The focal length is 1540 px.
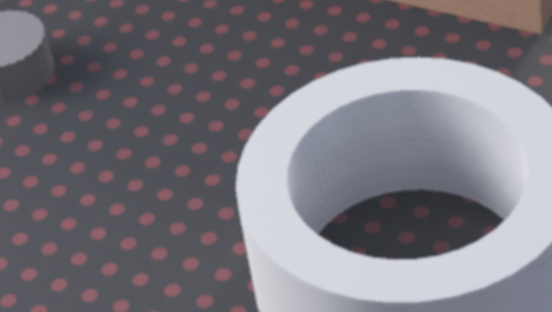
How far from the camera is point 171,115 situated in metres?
0.594

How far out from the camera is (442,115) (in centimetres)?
52.2

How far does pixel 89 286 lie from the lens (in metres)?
0.536

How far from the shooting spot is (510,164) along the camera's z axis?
51.1 centimetres

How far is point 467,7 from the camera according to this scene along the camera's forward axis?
0.610m

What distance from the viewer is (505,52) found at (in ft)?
1.960

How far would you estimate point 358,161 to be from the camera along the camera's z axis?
53.7cm
